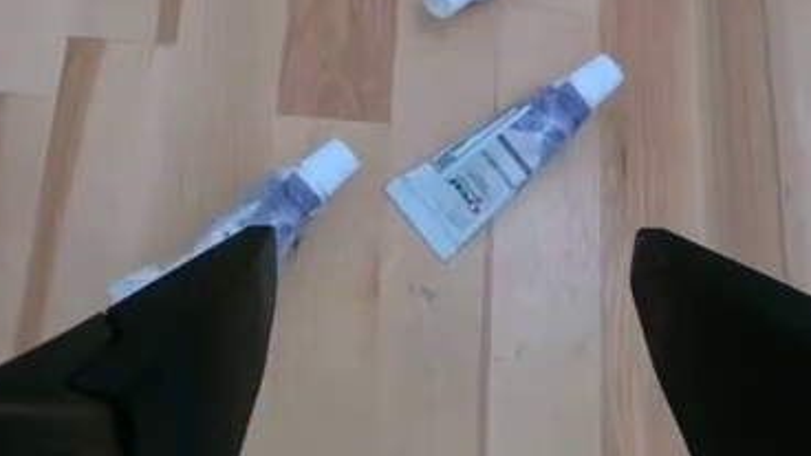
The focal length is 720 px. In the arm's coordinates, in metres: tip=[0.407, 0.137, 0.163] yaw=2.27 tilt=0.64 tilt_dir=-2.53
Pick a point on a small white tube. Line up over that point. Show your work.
Small white tube: at (287, 199)
Where the gripper would land: (386, 306)
Gap right in the image ≈ -0.037 m
Gap up in the image ≈ 0.038 m
Image right, in the arm's axes = (cos(yaw), sin(yaw)) = (cos(2.27), sin(2.27)) = (-0.644, 0.765)
Image up, in the arm's axes = (-sin(yaw), cos(yaw)) = (-0.765, -0.644)
Move = gap right × image right + gap up × image up = -0.037 × (-0.644, 0.765) + 0.038 × (-0.765, -0.644) = (-0.005, -0.053) m
Goal = tip + move = (0.407, 0.137) + (-0.005, -0.053) = (0.402, 0.084) m
Length of the move = √((-0.005)² + (-0.053)²) = 0.053 m
Lined up before the move (within 0.02 m)? 0.053 ≥ 0.02, so no
